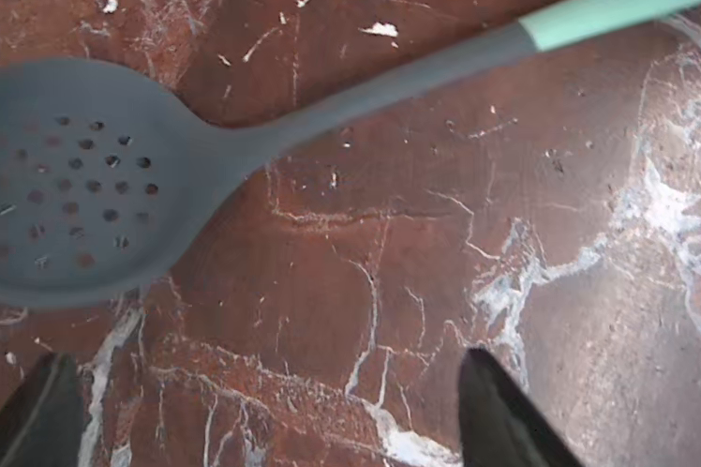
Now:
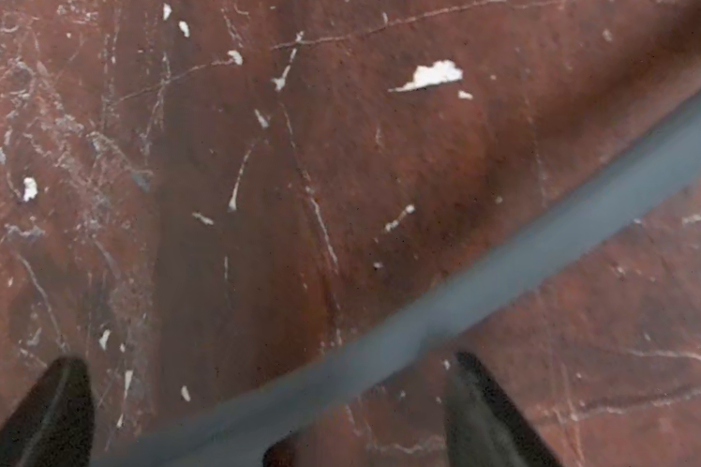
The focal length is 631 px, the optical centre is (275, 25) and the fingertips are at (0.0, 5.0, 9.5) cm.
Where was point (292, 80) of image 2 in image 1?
[309, 4]
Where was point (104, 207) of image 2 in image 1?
[160, 33]
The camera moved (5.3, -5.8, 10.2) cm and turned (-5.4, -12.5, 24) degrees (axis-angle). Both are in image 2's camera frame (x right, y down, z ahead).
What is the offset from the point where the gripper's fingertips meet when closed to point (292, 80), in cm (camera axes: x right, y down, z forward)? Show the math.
In image 1: (309, 4)
Lens distortion: small
Corrected for the turn = (309, 4) rotated by (5.4, 12.5, -24) degrees = (423, -98)
Parallax in y = -98 − 80 = -178 px
Pixels from centre = -98 − 25 = -123 px
Depth = (focal length × move down − pixels from centre × move ahead) ÷ parallax = (631 × (-5.8) − (-123) × 10.2) ÷ (-178) = (-3659.8 − (-1254.6)) ÷ (-178) = -2405.2 ÷ (-178) = 13.5 cm
Right of the camera = (x − centre x) × depth ÷ focal length = (292 − 275) × 13.5 ÷ 631 = 0.4 cm
Down from the camera = (y − centre y) × depth ÷ focal length = (80 − 25) × 13.5 ÷ 631 = 1.2 cm
From the fingertips = (right, down, depth) − fingertips = (0.4, 1.2, 13.5) − (0.0, 5.0, 9.5) = (0.4, -3.8, 4.0) cm
Is that point where the fingertips would close? no
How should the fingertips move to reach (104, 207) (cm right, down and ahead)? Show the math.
In image 1: (160, 33)
Lens distortion: small
Corrected for the turn = (160, 33) rotated by (5.4, 12.5, -24) degrees = (296, -8)
Parallax in y = -8 − 207 = -215 px
Pixels from centre = -8 − 25 = -33 px
Depth = (focal length × move down − pixels from centre × move ahead) ÷ parallax = (631 × (-5.8) − (-33) × 10.2) ÷ (-215) = (-3659.8 − (-336.6)) ÷ (-215) = -3323.2 ÷ (-215) = 15.5 cm
Right of the camera ≈ -4.2 cm
Down from the camera ≈ 4.1 cm
From the fingertips = (right, down, depth) − fingertips = (-4.2, 4.1, 15.5) − (0.0, 5.0, 9.5) = (-4.2, -0.9, 6.0) cm
Is that point where the fingertips would close? no
